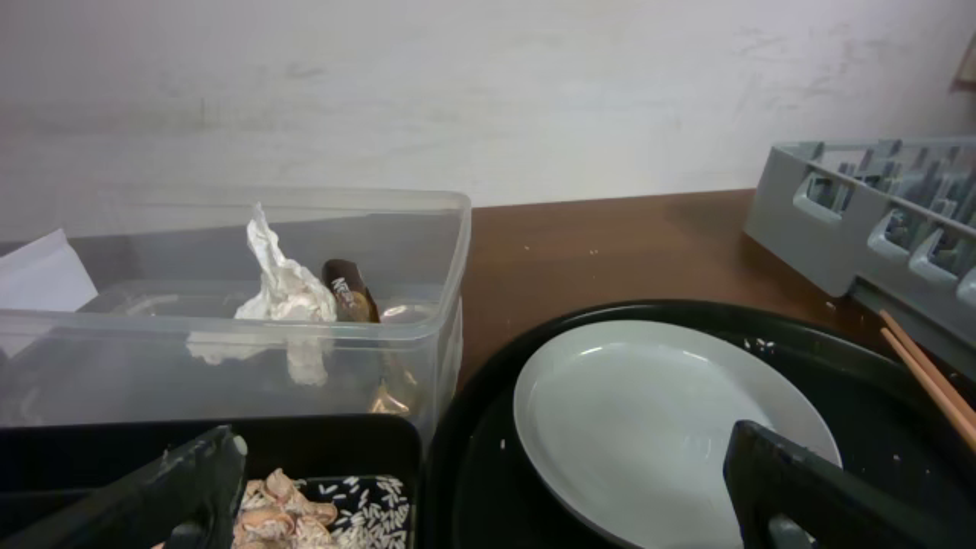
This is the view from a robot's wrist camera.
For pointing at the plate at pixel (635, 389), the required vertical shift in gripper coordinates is down.
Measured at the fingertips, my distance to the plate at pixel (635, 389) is 27 cm.
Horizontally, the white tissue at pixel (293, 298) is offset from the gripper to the left.
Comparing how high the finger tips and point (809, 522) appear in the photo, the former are higher.
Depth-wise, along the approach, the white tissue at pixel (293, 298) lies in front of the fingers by 24 cm.
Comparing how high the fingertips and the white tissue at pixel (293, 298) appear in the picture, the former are lower.
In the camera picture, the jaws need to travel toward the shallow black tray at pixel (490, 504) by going down.
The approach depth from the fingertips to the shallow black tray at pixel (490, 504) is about 12 cm.
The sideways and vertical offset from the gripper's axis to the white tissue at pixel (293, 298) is 14 cm left and 10 cm down.
